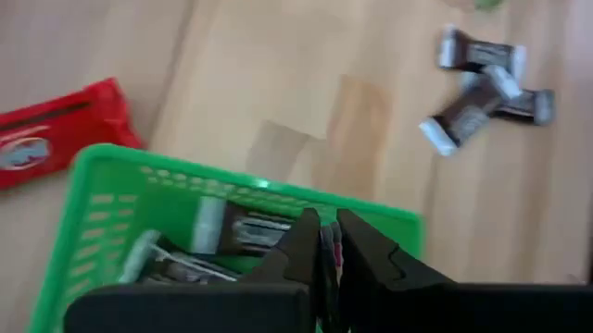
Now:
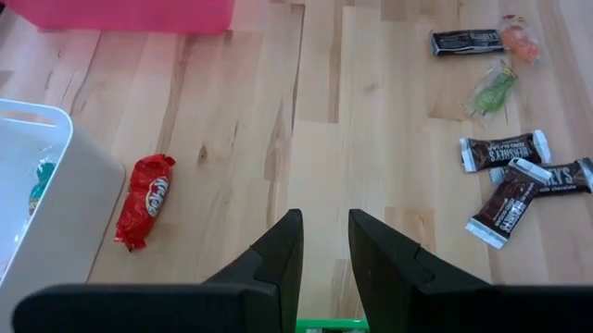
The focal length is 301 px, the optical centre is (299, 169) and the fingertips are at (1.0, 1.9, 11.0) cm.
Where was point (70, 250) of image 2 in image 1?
out of view
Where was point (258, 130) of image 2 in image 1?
out of view
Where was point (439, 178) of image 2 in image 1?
[410, 62]
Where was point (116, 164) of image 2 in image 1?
out of view
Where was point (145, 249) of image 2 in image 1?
out of view
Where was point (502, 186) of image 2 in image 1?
[470, 91]
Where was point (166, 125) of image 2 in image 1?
out of view
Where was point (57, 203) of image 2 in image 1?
out of view
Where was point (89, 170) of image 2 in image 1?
out of view
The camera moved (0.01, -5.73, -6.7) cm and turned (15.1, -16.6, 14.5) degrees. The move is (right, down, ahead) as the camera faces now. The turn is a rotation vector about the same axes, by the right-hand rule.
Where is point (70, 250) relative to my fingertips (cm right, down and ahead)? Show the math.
In image 1: out of view, so can't triangulate
Estimated depth ≈ 22.3 cm
Right of the camera ≈ -17.1 cm
Down from the camera ≈ 6.1 cm
Offset = (right, down, depth) - fingertips = (-17.1, 6.1, 22.3) - (1.0, 1.9, 11.0) = (-18.1, 4.2, 11.3) cm
Would the fingertips close on that exact spot? no
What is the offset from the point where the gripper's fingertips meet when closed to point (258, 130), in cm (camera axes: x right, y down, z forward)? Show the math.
In image 1: out of view, so can't triangulate
Estimated depth ≈ 29.3 cm
Right of the camera = (x - centre x) · depth / focal length = (258 - 299) · 29.3 / 301 = -4.0 cm
Down from the camera = (y - centre y) · depth / focal length = (130 - 169) · 29.3 / 301 = -3.8 cm
Offset = (right, down, depth) - fingertips = (-4.0, -3.8, 29.3) - (1.0, 1.9, 11.0) = (-5.0, -5.7, 18.3) cm
Would the fingertips close on that exact spot? no
